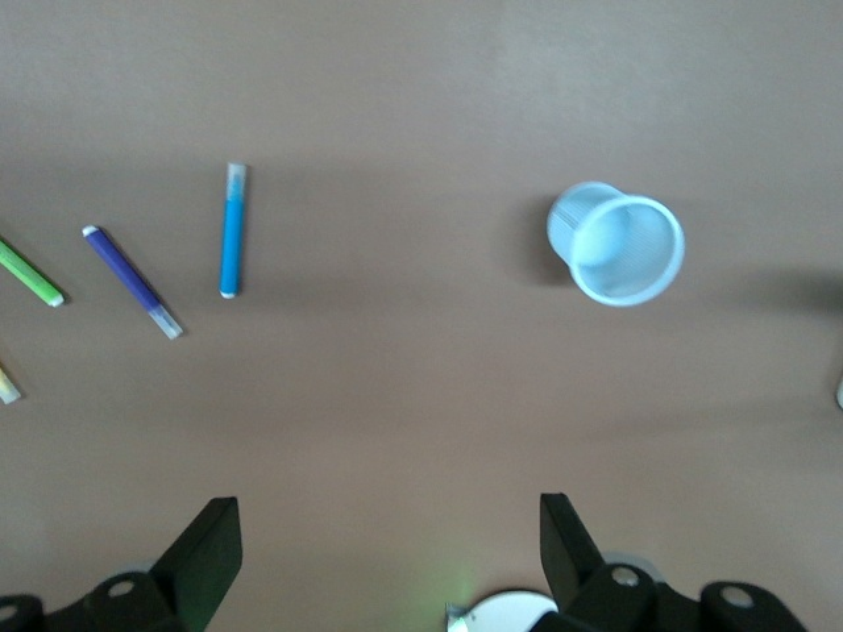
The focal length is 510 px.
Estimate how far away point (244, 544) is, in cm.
64.5
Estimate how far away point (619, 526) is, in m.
0.63
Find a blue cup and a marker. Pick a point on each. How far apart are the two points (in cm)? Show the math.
Blue cup: pixel (619, 240), depth ≈ 48.3 cm
Marker: pixel (95, 236), depth ≈ 49.0 cm
Difference in the image plane ≈ 50.5 cm
Depth difference = 49.0 − 48.3 = 0.7 cm
Total distance = √(difference in the image plane² + depth difference²) = √(50.5² + 0.7²) = 50.5 cm
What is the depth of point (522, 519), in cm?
62.9
